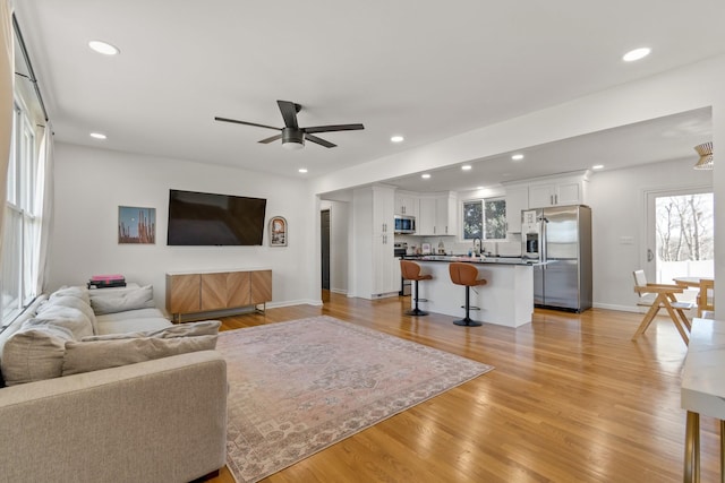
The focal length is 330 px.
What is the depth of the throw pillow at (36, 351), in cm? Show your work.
Endpoints: (0, 357), (64, 357)
Actual size ≈ 28.4 cm
Size in pixels = 64 - 0 = 64 px
Distance from the camera = focal length * actual size / size in pixels = 330 * 28.4 / 64 = 146.4 cm
